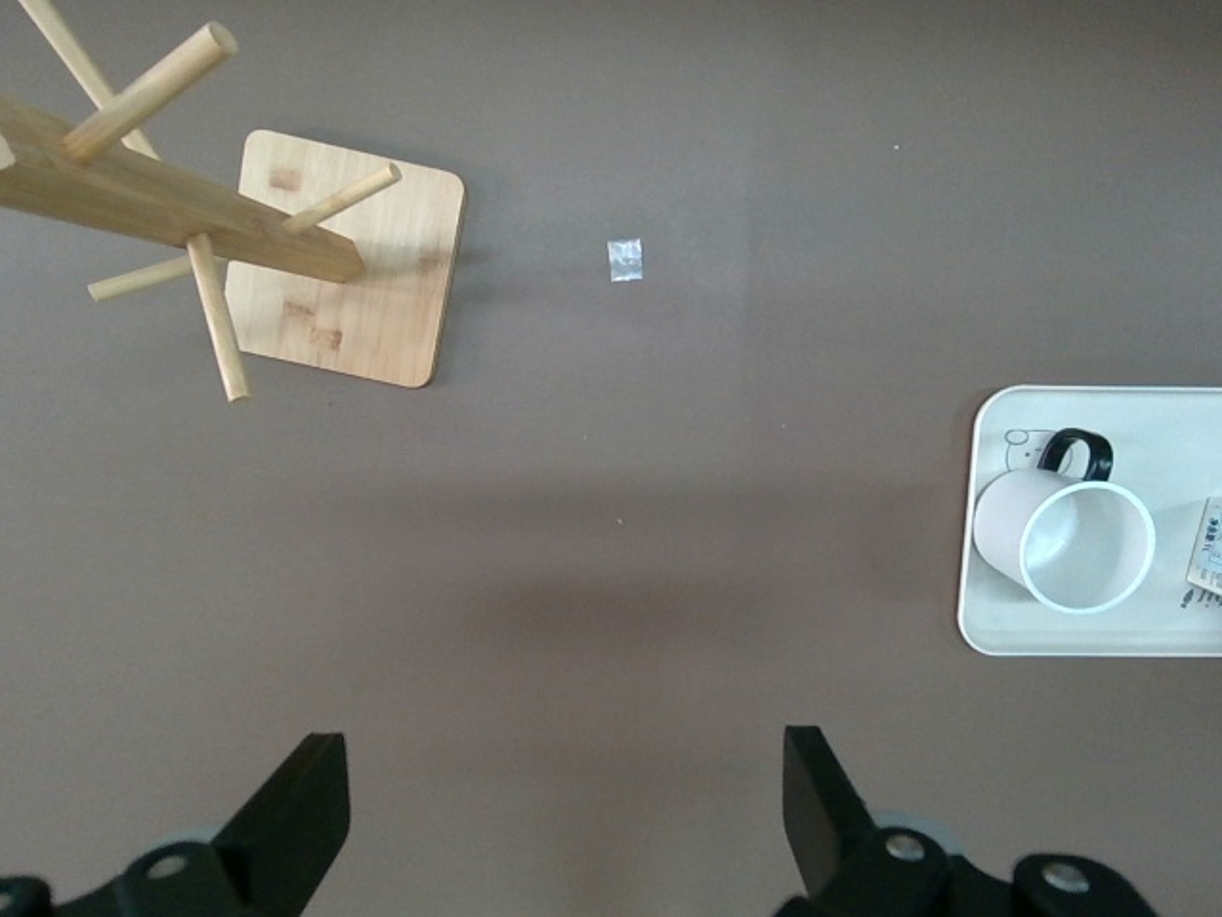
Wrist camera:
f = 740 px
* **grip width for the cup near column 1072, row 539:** 9.5 centimeters
